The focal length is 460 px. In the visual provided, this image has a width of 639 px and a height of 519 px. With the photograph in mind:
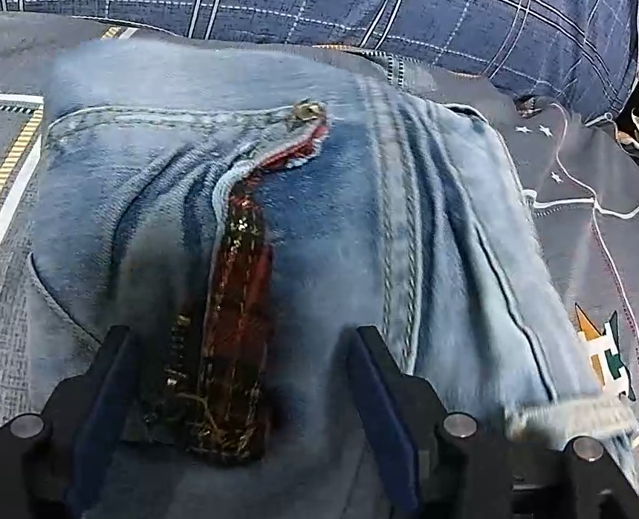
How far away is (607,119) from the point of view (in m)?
0.555

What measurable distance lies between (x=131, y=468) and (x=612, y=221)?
1.514 feet

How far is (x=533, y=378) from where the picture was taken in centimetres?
11.4

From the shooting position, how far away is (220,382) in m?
0.110

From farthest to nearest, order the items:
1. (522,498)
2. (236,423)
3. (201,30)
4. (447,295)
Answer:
(201,30) > (447,295) > (236,423) > (522,498)

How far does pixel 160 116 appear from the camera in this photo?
13.3 cm

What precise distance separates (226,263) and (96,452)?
0.191 feet

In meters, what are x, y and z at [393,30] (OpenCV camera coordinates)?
(0.070, -0.194, 0.355)

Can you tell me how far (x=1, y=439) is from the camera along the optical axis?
6.2 cm

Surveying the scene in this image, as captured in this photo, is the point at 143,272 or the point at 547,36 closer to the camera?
the point at 143,272

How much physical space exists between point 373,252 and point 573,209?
30.3cm

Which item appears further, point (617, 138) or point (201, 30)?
point (617, 138)

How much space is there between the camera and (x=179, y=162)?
127 mm

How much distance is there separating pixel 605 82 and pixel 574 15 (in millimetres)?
138

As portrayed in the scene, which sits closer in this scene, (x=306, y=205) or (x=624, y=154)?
(x=306, y=205)

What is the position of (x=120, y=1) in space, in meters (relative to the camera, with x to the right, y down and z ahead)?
(-0.136, -0.182, 0.263)

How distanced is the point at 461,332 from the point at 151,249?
9.0 cm

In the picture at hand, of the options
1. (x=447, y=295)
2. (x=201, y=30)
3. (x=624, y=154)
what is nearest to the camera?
(x=447, y=295)

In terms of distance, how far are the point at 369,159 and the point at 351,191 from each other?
0.014 meters

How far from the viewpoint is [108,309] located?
114 millimetres

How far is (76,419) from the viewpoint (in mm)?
73

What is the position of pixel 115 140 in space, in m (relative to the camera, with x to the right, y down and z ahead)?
(-0.062, -0.036, 0.126)

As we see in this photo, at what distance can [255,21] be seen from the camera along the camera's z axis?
31.4 cm
